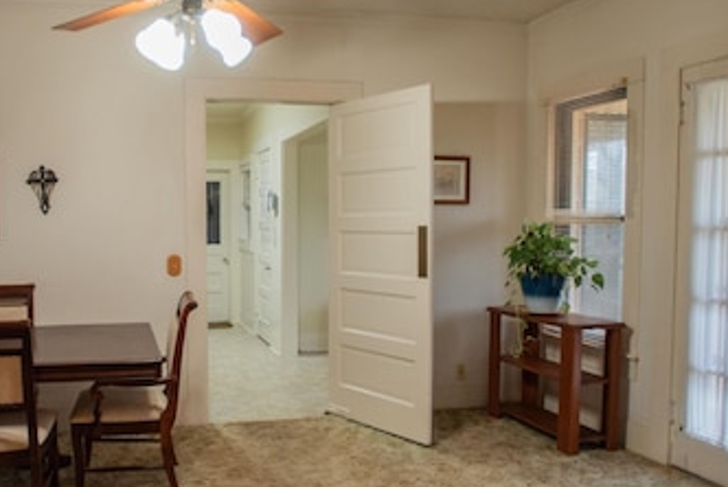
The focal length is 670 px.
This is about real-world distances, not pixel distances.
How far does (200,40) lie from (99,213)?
1.23 metres

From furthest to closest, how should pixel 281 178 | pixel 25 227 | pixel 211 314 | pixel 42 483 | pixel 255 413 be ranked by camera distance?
pixel 211 314
pixel 281 178
pixel 255 413
pixel 25 227
pixel 42 483

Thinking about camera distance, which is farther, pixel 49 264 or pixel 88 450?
pixel 49 264

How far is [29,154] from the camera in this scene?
375cm

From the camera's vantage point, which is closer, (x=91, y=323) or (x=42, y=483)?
(x=42, y=483)

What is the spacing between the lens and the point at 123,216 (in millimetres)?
3955

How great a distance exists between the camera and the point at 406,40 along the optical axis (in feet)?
15.1

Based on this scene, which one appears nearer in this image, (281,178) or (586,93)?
(586,93)

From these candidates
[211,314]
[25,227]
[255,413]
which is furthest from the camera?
[211,314]

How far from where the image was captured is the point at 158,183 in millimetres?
4024

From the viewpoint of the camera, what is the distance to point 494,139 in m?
4.86

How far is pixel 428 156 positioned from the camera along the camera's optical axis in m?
3.84

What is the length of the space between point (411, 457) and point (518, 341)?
53.6 inches

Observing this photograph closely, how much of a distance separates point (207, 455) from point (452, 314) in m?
1.96

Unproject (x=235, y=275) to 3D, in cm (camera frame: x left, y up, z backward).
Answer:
(158, -39, -803)

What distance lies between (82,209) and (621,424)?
3364 mm

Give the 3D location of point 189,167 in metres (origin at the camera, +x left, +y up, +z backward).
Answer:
(1.09, 0.47, -4.07)

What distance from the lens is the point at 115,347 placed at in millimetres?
3029

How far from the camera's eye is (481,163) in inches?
190

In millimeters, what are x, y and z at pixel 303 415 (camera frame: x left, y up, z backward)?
(418, -1153, -4478)

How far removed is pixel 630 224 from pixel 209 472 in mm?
2655

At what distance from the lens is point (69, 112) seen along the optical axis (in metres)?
3.83

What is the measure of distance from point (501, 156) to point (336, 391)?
195cm
